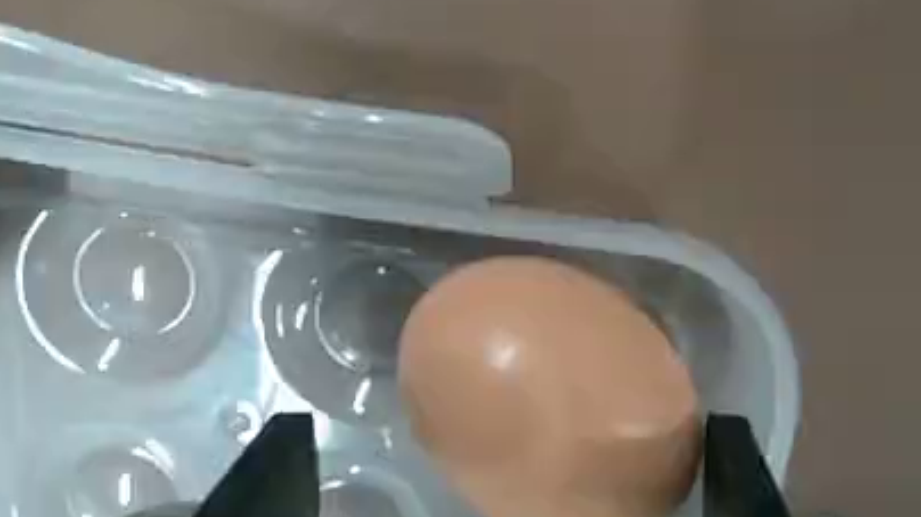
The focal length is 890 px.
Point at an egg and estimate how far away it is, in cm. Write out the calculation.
Location: (548, 397)
Opposite edges: (461, 492), (642, 311)
Size in the image = √((642 − 461)² + (492 − 311)²) = 256 px
Actual size ≈ 3.9 cm
Depth = focal length × actual size / size in the image = 890 × 3.9 / 256 = 13.6 cm
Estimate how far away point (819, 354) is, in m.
0.17
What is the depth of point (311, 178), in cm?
15.0
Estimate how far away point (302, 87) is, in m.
0.16
